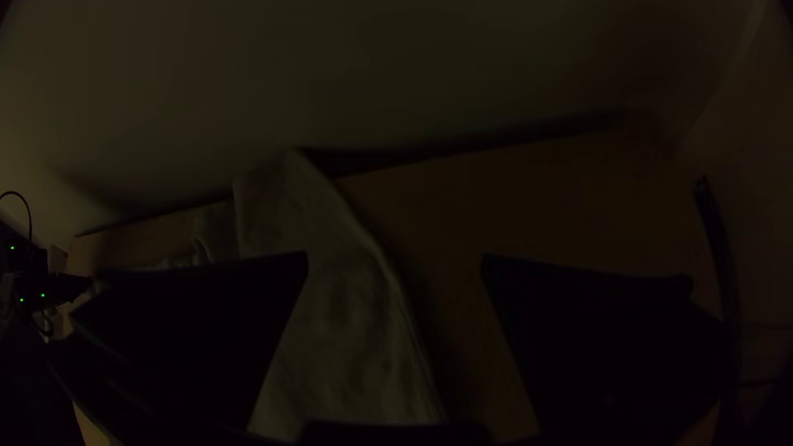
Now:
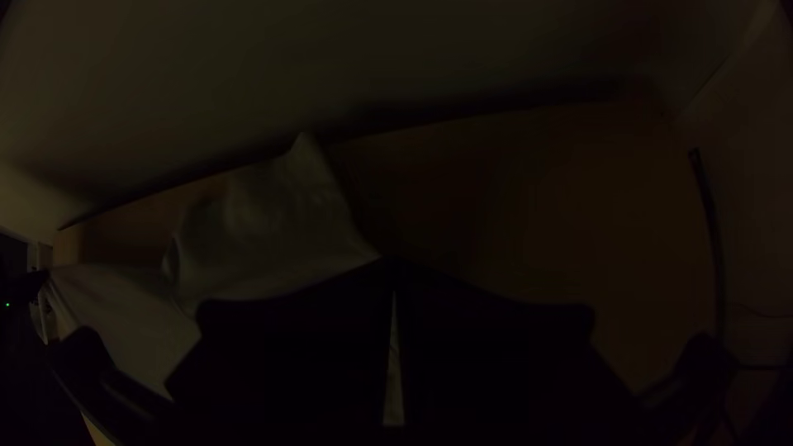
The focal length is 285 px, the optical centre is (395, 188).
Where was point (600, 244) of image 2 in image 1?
[605, 256]
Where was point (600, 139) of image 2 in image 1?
[602, 165]
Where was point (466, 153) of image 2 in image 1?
[484, 179]
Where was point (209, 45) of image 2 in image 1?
[267, 75]
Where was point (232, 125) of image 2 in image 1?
[276, 150]
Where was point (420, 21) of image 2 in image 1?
[446, 67]
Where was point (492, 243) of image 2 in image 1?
[508, 255]
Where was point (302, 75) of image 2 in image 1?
[345, 109]
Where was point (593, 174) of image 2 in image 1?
[596, 195]
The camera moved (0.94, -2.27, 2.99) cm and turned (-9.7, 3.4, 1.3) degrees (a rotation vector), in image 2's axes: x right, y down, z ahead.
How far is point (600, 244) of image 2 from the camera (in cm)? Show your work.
In image 1: (605, 256)
Lens distortion: too large to triangulate
Estimated depth ~ 17.1 cm
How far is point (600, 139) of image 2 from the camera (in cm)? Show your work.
In image 1: (602, 165)
Lens distortion: too large to triangulate
Estimated depth ~ 19.5 cm
